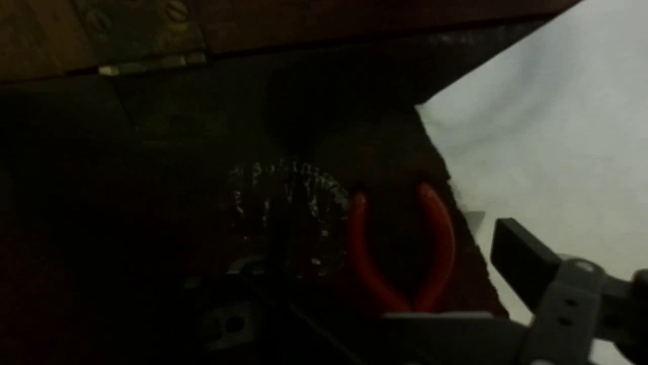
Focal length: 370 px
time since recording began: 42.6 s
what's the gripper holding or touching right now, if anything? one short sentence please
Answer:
it doesn't look like the gripper is holding anything.
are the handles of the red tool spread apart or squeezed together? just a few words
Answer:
spread apart
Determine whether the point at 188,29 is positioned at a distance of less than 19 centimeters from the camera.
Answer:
Yes
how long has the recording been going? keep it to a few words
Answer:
42.6 s
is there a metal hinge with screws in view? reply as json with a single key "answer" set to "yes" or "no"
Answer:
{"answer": "yes"}
